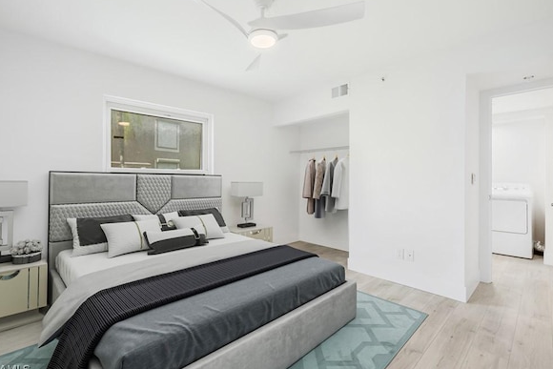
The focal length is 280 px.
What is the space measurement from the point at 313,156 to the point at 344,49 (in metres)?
2.33

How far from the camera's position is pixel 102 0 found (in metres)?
2.03

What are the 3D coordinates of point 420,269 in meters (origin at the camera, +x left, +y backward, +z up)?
(-1.56, -3.08, -0.91)

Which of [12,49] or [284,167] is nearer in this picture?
[12,49]

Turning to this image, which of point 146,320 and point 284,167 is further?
point 284,167

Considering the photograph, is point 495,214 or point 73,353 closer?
point 73,353

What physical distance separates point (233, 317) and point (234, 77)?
2.99 meters

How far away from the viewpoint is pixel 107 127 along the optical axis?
3089mm

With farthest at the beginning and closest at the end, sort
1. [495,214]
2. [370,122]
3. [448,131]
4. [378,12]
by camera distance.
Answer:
1. [495,214]
2. [370,122]
3. [448,131]
4. [378,12]

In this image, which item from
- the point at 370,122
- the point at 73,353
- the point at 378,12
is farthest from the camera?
the point at 370,122

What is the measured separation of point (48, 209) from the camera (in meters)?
2.64

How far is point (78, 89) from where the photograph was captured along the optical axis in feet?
9.24

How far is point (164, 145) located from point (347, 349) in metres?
3.03

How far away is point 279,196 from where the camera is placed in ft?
16.1

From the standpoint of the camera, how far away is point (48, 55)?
263cm

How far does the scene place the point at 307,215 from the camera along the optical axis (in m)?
5.13

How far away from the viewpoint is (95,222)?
2.60 meters

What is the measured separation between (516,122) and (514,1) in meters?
3.38

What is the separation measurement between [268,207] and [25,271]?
3.15 m

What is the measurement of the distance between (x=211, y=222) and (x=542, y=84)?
3.71m

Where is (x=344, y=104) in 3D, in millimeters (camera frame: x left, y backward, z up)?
(-911, -3747, 1080)

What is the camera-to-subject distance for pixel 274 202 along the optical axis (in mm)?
4818

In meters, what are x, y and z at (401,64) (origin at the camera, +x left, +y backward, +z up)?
(-1.42, -3.16, 1.36)
